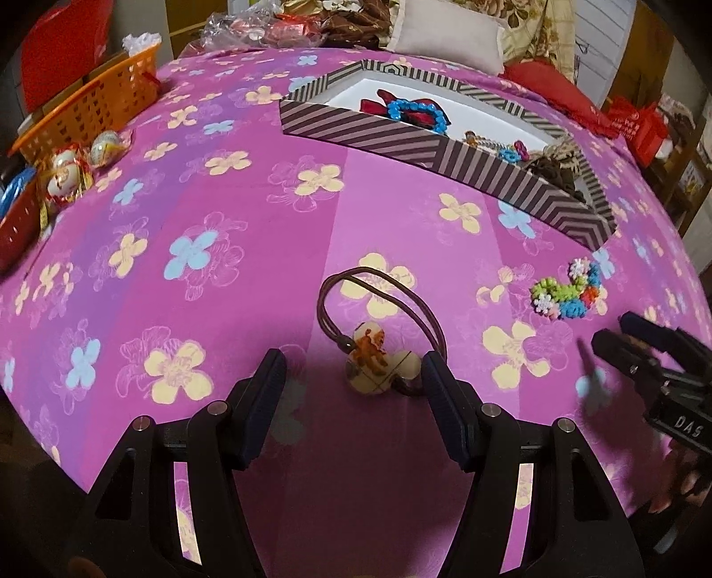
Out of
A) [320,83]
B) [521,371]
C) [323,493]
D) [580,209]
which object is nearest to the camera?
[323,493]

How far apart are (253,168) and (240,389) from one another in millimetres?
180

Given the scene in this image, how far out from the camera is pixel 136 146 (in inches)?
8.95

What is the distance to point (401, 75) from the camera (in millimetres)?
305

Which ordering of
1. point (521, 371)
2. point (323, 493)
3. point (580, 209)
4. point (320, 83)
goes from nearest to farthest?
point (323, 493) < point (521, 371) < point (580, 209) < point (320, 83)

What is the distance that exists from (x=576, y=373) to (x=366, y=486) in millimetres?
145

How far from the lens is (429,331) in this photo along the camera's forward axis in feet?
0.451

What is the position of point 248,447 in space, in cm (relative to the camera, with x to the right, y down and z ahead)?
(-3.0, 4.5, 6.6)

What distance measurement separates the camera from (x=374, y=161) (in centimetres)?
20.9

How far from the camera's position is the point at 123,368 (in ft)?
0.367

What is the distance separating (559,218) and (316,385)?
0.228 metres

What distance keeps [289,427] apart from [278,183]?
164mm

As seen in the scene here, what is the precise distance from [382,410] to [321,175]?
0.545ft

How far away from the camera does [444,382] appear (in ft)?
0.304

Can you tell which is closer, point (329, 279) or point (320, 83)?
point (329, 279)

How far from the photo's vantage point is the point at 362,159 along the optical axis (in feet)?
0.686

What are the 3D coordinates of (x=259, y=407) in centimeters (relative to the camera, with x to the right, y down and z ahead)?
(-3.1, 3.9, 8.2)

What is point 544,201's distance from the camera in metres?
0.174

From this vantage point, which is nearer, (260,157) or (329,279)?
(329,279)

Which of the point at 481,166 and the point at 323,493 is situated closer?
the point at 323,493

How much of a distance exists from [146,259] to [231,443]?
15.0 cm

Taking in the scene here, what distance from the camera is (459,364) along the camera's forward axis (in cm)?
12.9

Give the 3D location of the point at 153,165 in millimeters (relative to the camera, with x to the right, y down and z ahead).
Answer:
(-204, -129, 205)
